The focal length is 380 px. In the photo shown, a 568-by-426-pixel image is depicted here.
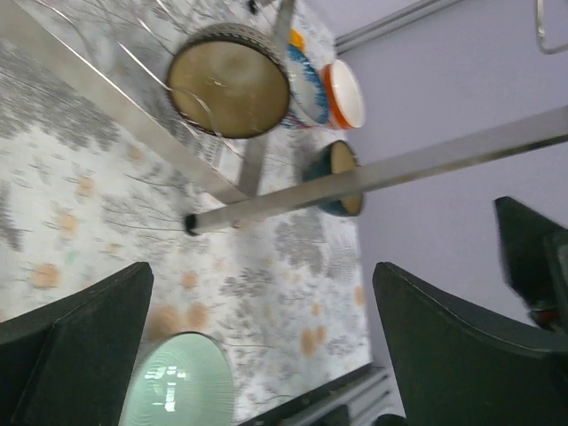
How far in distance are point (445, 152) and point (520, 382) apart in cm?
21.7

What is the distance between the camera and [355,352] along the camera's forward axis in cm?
67.0

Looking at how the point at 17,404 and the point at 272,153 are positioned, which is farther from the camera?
the point at 272,153

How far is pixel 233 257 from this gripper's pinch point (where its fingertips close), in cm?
30.0

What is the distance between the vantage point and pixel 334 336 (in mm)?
617

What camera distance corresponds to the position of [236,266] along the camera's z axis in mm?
444

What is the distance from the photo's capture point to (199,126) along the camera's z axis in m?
0.373

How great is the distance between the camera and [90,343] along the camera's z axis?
0.093 metres

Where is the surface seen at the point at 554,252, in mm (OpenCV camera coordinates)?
(159, 23, 228)

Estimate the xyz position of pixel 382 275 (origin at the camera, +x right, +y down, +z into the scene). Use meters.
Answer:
(0.035, 0.022, 0.137)

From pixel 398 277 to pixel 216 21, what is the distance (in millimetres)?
482

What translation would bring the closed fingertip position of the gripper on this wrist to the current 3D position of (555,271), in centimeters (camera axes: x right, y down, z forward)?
(16.8, 1.4, 8.1)

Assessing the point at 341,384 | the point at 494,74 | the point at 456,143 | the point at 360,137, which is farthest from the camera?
the point at 360,137

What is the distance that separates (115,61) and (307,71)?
0.297m

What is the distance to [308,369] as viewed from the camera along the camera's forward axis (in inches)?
21.04

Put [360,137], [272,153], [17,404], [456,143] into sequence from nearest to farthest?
[17,404] < [456,143] < [272,153] < [360,137]

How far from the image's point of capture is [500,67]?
2.390 feet

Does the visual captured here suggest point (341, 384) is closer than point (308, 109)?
No

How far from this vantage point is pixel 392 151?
82.1cm

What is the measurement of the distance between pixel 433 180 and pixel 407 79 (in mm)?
229

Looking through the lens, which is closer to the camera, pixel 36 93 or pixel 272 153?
pixel 36 93

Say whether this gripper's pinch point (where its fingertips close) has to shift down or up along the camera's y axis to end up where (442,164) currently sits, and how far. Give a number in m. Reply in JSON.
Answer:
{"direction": "up", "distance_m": 0.053}

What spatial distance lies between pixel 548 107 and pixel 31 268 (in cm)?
79.8

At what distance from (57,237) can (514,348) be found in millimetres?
296

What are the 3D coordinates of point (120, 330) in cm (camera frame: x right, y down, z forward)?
(-4.9, 3.5, 11.2)

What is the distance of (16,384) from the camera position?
65 mm

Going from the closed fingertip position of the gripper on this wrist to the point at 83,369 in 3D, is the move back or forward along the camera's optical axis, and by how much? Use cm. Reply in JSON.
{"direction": "back", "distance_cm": 5.9}
